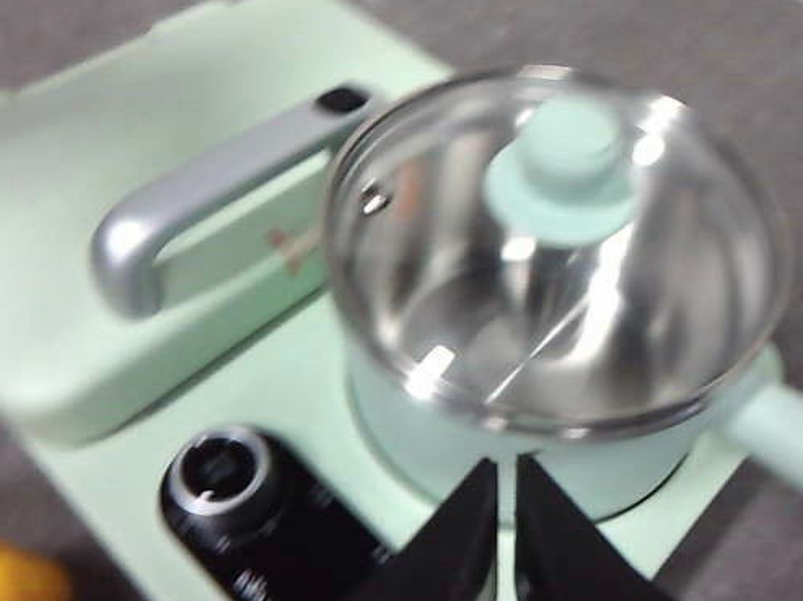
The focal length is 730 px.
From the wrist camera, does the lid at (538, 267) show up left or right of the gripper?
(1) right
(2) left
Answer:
1
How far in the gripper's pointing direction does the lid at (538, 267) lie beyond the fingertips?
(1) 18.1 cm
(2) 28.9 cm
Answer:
1
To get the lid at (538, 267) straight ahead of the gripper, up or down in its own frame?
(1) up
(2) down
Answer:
2
